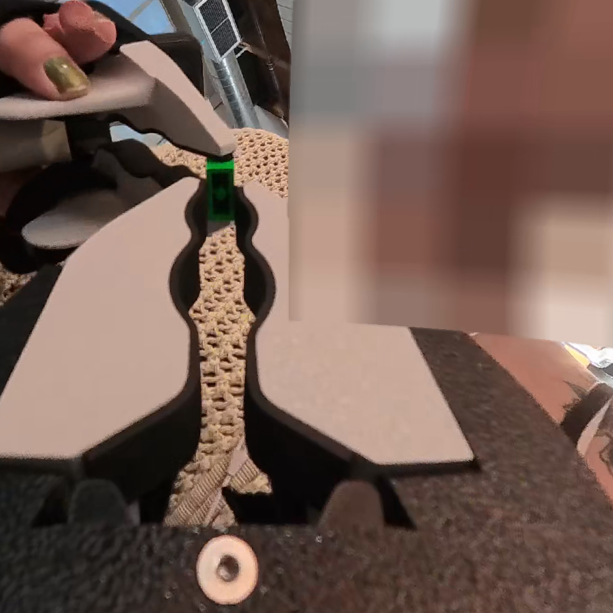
| extra camera distance the point at (0, 93) compared to the point at (582, 497) | 76 mm |
| nearest to cam (the point at (2, 228)|the point at (12, 330)) | the point at (12, 330) |
| the point at (0, 93)–the point at (127, 332) distance | 129 mm |
| the point at (127, 332) z-depth | 79 mm |
| 3D distance between the point at (506, 505) and the point at (12, 330) | 73 mm |
| 3D dist the point at (582, 497) to the point at (2, 228) | 185 mm |
| depth of the point at (506, 505) | 69 mm |
